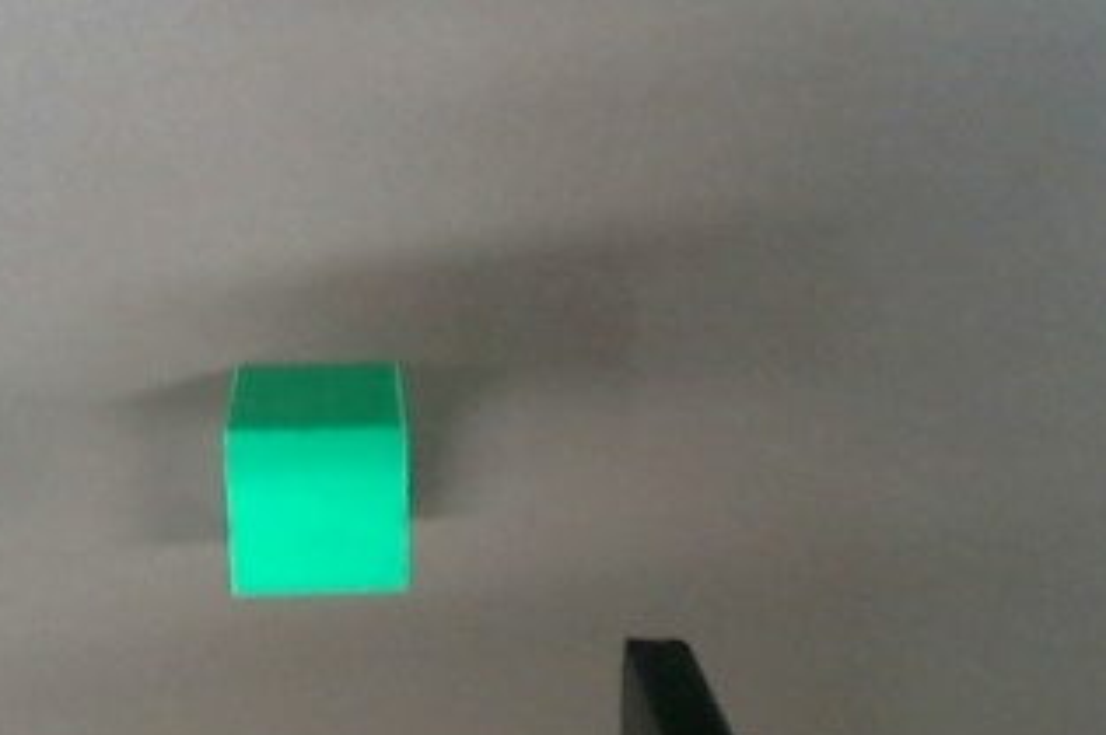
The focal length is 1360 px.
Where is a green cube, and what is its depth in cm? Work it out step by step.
Position in the image: (316, 477)
Edge pixels: (316, 365), (316, 596)
Span in the image = 596 - 365 = 231 px
Real span ≈ 4.7 cm
Depth = focal length · real span / span in the image = 1360 · 4.7 / 231 = 27.7 cm
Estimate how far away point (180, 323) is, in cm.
28.5
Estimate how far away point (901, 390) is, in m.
0.29
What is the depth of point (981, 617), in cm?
30.6
